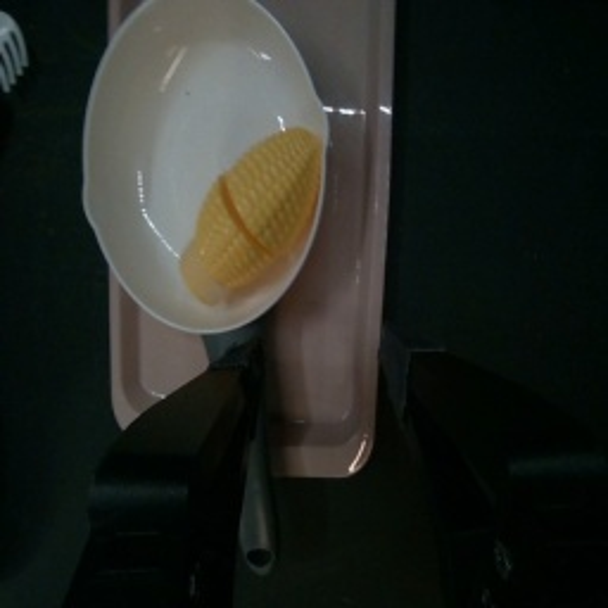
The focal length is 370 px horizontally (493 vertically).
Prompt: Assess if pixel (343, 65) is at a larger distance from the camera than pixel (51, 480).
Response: no

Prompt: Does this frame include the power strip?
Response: no

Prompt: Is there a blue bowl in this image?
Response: no

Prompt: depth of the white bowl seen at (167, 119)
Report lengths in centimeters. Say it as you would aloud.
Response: eighteen centimetres

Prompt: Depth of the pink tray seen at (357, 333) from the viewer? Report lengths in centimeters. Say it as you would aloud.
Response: eighteen centimetres

